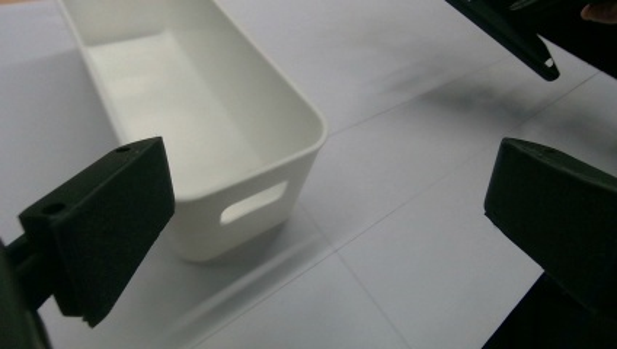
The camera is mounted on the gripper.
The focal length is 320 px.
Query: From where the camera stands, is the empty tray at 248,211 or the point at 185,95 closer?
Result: empty tray at 248,211
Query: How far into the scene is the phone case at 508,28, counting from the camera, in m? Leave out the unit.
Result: 0.310
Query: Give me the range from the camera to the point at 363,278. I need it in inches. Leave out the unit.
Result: 8.9
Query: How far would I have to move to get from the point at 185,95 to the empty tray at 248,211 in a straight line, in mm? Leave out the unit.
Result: 168
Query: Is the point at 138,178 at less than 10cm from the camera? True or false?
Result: true
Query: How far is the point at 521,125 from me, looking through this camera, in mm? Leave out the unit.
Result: 371
